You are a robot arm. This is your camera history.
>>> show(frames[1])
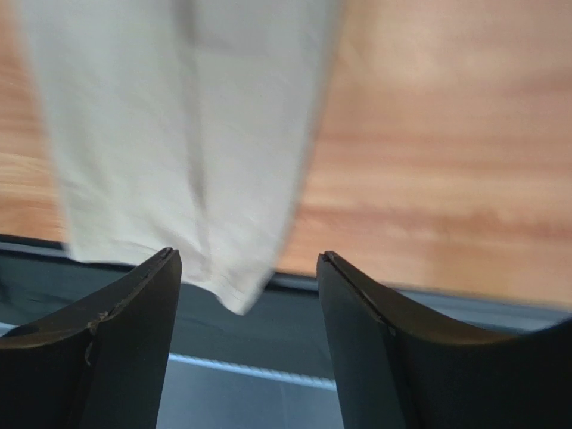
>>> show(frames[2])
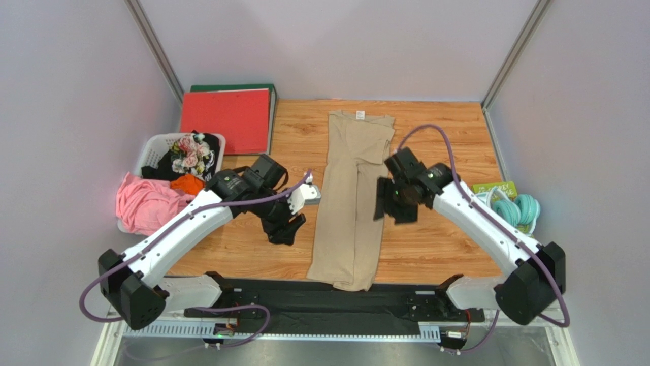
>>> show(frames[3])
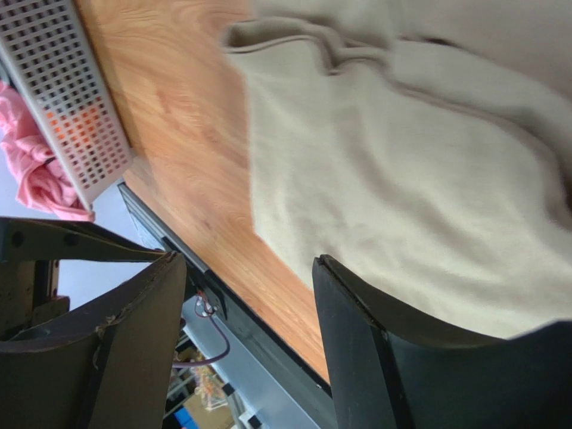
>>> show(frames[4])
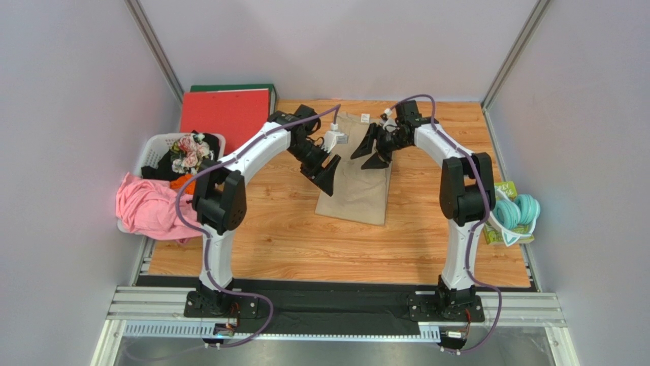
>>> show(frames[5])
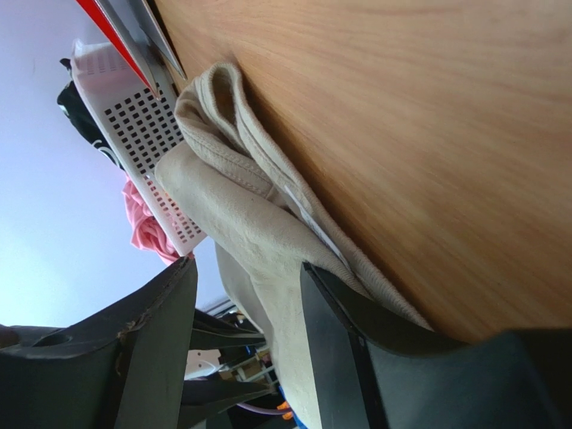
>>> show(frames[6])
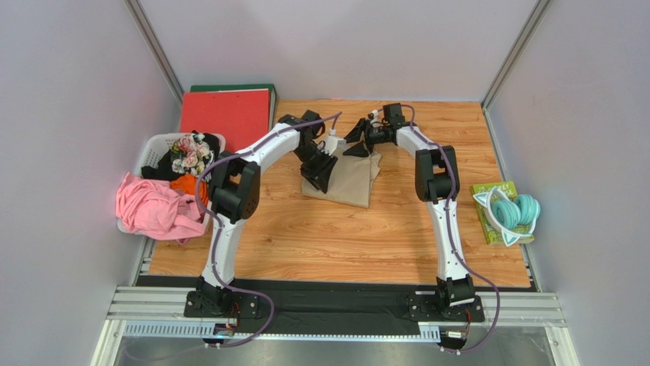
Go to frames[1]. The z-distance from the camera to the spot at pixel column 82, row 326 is 74 mm.
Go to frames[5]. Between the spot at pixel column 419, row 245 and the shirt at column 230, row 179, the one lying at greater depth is the shirt at column 230, row 179.
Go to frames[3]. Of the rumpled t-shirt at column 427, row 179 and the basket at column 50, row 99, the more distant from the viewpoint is the basket.
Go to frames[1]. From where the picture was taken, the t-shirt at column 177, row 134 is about 281 mm away.
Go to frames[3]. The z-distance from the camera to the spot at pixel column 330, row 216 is 272 mm.
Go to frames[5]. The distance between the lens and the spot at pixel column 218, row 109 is 174 mm.
